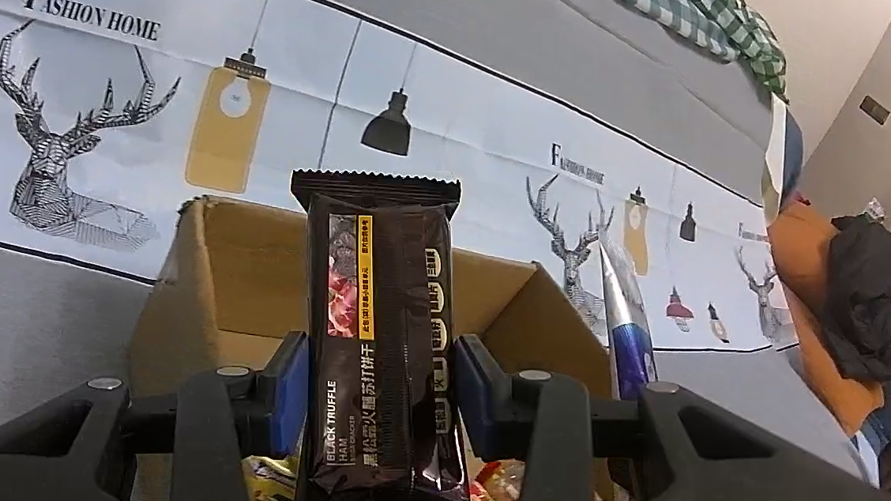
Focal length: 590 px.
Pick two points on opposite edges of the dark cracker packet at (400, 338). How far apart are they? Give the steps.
Physical size ~ 3.6 cm
Edges: (311, 340), (452, 337)
Size in the image = sqrt((452 - 311)**2 + (340 - 337)**2) = 141 px
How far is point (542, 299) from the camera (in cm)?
44.3
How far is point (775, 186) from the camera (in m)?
1.187
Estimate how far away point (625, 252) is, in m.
0.818
